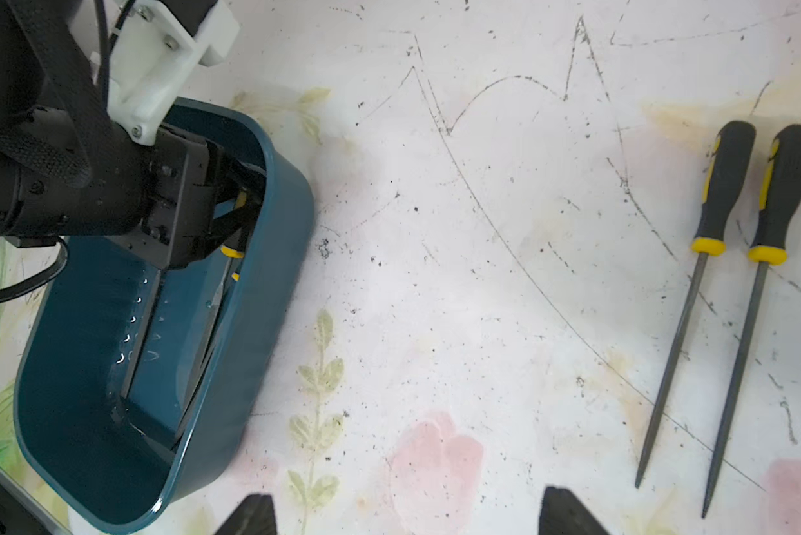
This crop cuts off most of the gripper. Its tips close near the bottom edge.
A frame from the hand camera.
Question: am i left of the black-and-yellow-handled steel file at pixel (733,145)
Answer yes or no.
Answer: Yes

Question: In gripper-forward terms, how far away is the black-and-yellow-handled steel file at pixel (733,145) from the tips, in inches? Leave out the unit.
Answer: 5.9

